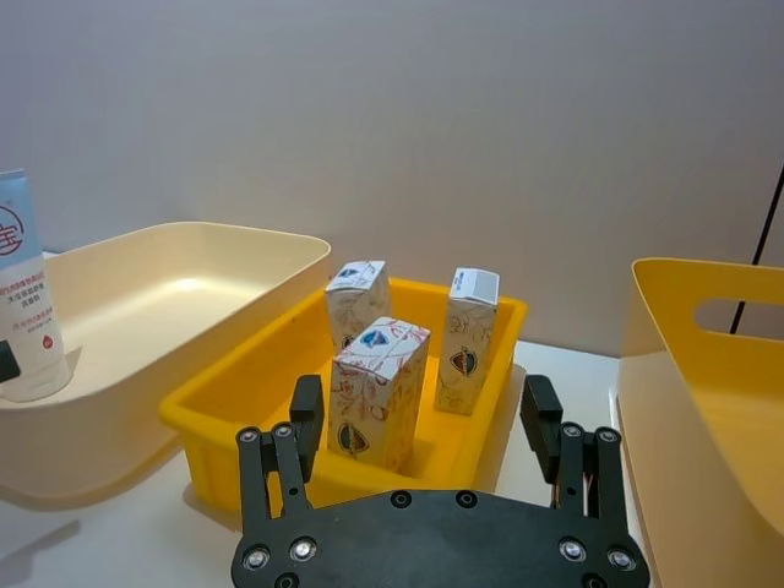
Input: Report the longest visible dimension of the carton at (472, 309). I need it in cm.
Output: 11.2
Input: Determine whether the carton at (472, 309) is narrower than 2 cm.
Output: No
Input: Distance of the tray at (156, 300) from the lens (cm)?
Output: 56.9
